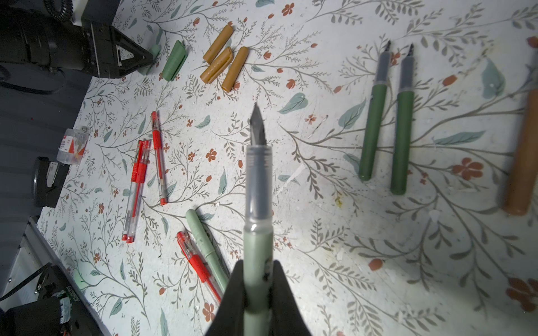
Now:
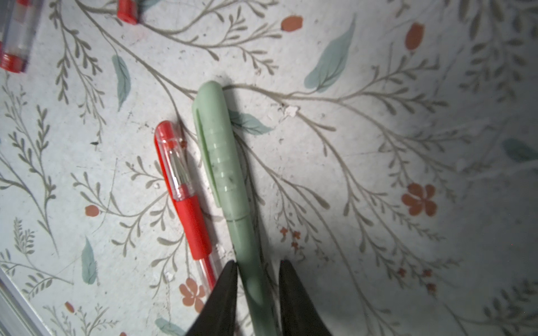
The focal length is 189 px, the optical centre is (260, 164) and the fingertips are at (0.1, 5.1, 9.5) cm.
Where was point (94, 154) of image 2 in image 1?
[160, 261]
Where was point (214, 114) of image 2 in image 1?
[191, 219]
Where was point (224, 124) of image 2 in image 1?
[195, 221]
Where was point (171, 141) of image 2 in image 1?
[182, 237]
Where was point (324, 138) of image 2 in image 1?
[230, 207]
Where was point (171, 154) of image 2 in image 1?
[184, 242]
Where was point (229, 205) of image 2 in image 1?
[205, 250]
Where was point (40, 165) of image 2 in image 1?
[140, 280]
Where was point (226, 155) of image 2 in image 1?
[197, 232]
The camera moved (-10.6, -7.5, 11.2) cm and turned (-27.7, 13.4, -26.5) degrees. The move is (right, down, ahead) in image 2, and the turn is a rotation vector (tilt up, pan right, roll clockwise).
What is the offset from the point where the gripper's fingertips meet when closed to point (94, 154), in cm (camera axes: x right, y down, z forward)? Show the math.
Same point in image 1: (160, 261)
Lens distortion: small, but non-square pixels can throw off triangulation
Depth: about 11.1 cm
Right of the camera = (x - centre x) * depth / focal length = (94 - 260) * 11.1 / 189 = -9.7 cm
Down from the camera = (y - centre y) * depth / focal length = (154 - 164) * 11.1 / 189 = -0.6 cm
From the fingertips = (right, down, depth) - fingertips = (-9.7, -0.6, 11.1) - (0.1, 5.1, 9.5) = (-9.8, -5.7, 1.6) cm
If I closed now, would that point be between the fingertips? no
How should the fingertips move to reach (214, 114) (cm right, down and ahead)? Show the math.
Same point in image 1: (191, 219)
Lens distortion: small
Without the rotation = (191, 219) rotated by (27.7, -13.4, 26.5) degrees = (136, 75)
Disparity in x = 136 - 214 = -78 px
Pixels from centre = 136 - 260 = -124 px
Depth = (focal length * move right - pixels from centre * move ahead) / disparity = (189 * (-10.6) - (-124) * 11.2) / (-78) = (-2003.4 - (-1388.8)) / (-78) = -614.6 / (-78) = 7.9 cm
Right of the camera: about -1.9 cm
Down from the camera: about -1.9 cm
From the fingertips = (right, down, depth) - fingertips = (-1.9, -1.9, 7.9) - (0.1, 5.1, 9.5) = (-2.0, -7.0, -1.6) cm
If I closed now, would that point be between the fingertips? no
